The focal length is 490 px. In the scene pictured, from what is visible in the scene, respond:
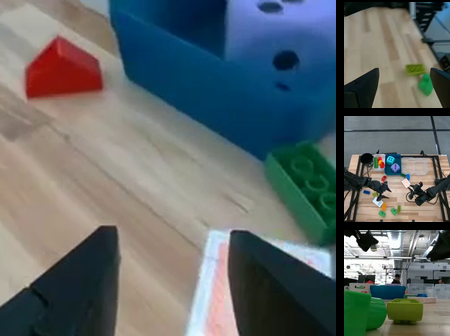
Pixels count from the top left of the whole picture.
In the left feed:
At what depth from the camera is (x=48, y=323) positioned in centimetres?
6.3

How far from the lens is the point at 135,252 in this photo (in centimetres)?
29.0

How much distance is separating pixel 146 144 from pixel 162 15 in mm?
137

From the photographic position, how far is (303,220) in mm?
299

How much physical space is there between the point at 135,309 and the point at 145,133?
0.474 ft

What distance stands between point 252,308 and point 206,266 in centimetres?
17.5

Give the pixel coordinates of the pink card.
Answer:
(215, 330)

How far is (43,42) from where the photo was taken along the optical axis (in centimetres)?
45.7

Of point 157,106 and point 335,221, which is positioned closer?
point 335,221

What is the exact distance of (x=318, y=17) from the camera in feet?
1.06

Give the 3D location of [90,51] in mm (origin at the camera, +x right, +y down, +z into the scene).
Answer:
(-73, -108, 447)

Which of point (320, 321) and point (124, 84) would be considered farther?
point (124, 84)

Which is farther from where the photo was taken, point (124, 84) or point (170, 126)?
point (124, 84)

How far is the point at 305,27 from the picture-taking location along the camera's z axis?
321 millimetres

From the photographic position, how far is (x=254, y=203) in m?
0.32

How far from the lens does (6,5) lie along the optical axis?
1.681 feet

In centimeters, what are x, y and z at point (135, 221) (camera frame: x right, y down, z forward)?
(-2.1, 3.4, 30.7)

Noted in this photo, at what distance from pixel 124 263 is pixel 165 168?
0.271 feet
